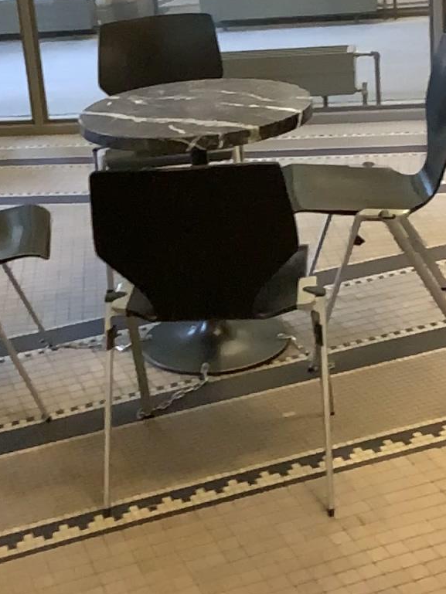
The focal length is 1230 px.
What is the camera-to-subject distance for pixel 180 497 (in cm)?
285

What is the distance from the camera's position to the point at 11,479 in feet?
9.83

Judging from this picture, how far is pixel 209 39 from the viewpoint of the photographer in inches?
171

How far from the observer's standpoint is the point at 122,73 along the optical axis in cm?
420

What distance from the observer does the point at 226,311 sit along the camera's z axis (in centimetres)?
269

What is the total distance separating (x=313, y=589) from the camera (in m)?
2.51

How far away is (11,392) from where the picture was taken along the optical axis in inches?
135
